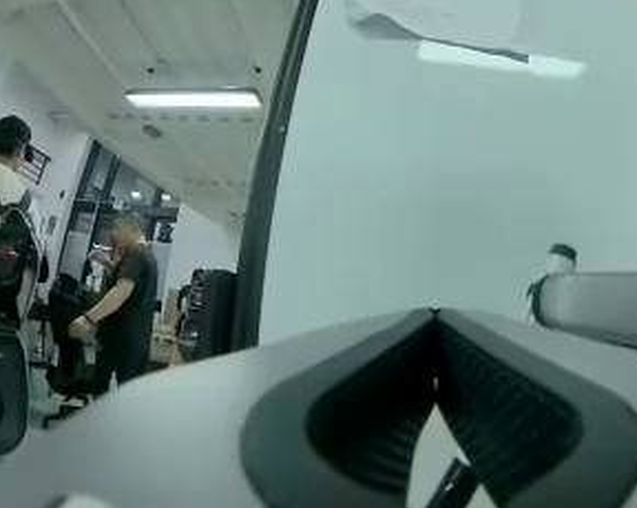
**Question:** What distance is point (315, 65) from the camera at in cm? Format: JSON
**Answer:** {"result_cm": 26.9}

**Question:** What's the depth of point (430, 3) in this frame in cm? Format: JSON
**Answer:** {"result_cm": 26.3}

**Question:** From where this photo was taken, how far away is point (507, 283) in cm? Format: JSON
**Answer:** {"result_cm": 21.6}

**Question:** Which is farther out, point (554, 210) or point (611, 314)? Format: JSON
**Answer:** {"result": "point (554, 210)"}

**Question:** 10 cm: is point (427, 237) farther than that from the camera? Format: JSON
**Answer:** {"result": true}

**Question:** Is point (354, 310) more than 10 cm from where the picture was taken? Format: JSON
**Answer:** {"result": true}

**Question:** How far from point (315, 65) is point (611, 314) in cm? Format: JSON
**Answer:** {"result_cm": 28.5}

